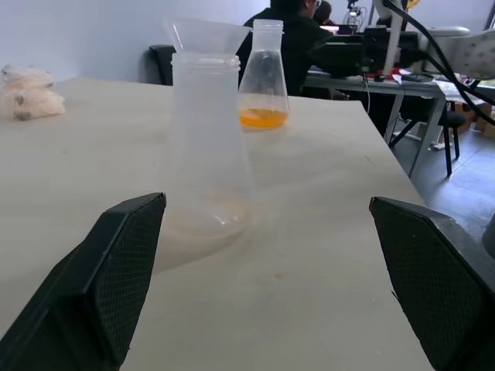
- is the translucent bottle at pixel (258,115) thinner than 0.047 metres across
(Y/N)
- N
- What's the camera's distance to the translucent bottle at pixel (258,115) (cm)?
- 50.0 centimetres
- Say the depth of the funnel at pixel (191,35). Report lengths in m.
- 0.172 metres
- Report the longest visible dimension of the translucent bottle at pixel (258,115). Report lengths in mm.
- 160 millimetres
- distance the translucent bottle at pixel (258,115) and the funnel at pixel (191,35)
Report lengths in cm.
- 33.3 centimetres
